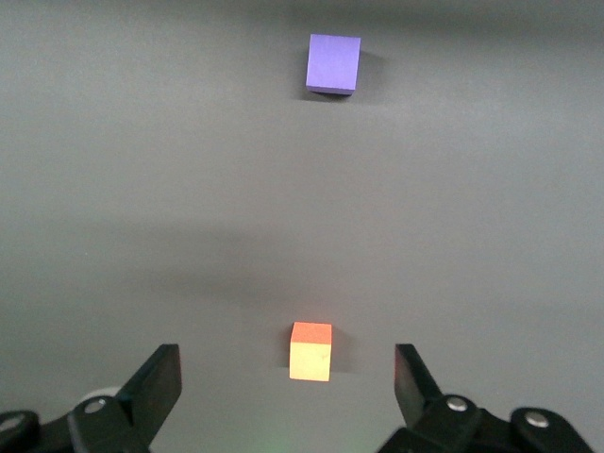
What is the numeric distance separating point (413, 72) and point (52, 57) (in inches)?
20.32

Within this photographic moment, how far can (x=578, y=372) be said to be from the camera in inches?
22.77

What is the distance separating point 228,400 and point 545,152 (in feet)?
2.094

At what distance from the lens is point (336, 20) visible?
0.486 meters

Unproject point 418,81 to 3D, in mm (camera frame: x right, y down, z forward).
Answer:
(156, -200, 496)

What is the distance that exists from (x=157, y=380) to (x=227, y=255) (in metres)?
0.451

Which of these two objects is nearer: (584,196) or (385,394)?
(584,196)

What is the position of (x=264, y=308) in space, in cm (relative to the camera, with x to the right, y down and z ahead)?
(-6.5, 13.0, 59.3)

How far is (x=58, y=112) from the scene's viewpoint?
1.780 ft

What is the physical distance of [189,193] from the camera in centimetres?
55.7

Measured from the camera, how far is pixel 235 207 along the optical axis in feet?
1.826

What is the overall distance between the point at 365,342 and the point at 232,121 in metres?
0.402

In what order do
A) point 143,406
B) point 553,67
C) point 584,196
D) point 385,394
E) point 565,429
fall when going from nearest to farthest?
point 565,429 → point 143,406 → point 553,67 → point 584,196 → point 385,394

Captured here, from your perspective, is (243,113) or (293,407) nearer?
(243,113)

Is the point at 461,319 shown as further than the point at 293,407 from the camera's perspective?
No

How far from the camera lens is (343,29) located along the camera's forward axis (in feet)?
1.600

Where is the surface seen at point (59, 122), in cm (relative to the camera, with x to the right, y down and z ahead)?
(-36.9, -16.0, 54.6)

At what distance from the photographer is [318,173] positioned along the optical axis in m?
0.535

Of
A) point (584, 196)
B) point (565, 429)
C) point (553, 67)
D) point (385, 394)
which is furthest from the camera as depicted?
point (385, 394)

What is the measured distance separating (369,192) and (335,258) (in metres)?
0.113

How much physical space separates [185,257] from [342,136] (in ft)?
1.008

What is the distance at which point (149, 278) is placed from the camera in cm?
59.5

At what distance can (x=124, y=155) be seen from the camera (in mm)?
550
